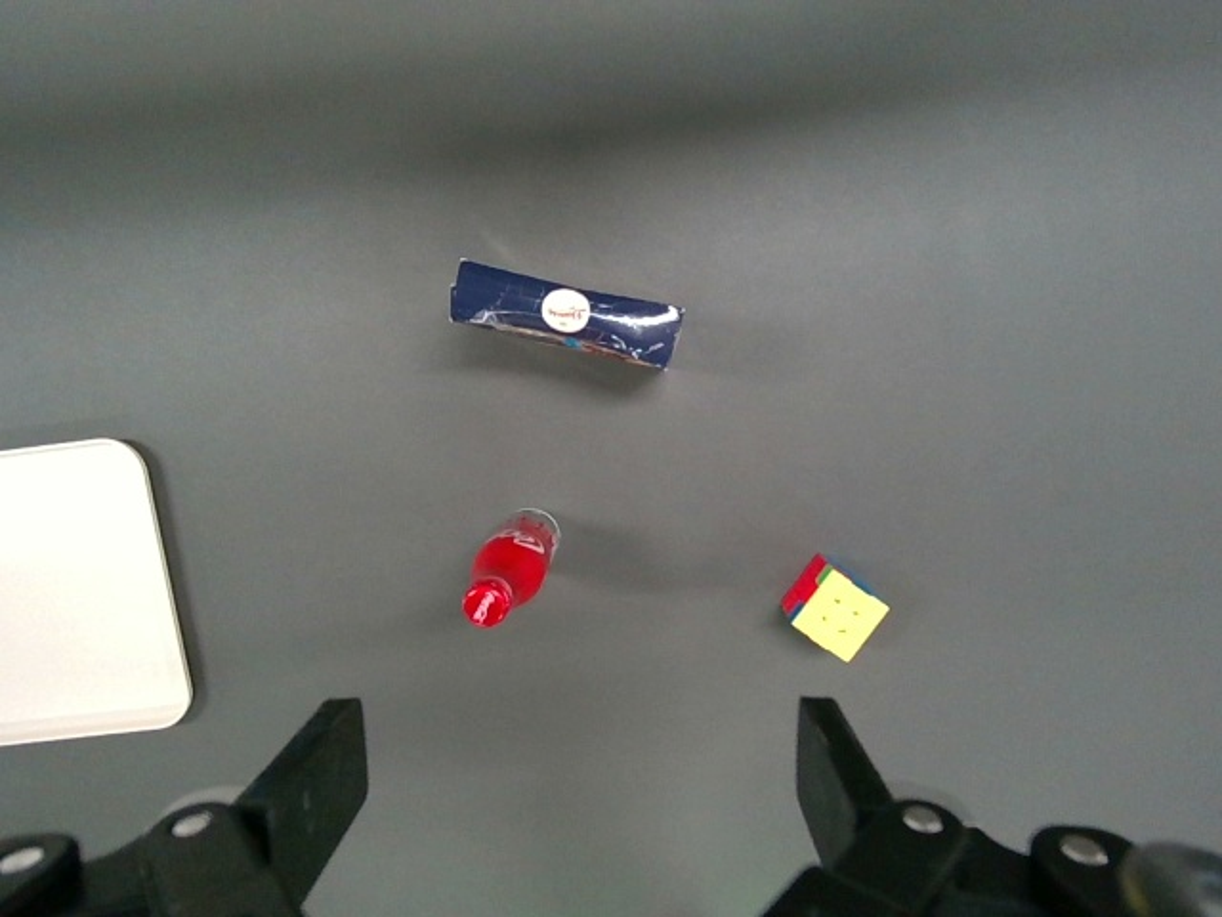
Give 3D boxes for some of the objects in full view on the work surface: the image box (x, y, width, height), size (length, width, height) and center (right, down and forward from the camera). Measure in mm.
- red bottle: [462, 510, 97, 119], [42, 42, 186], [-68, 70, 550] mm

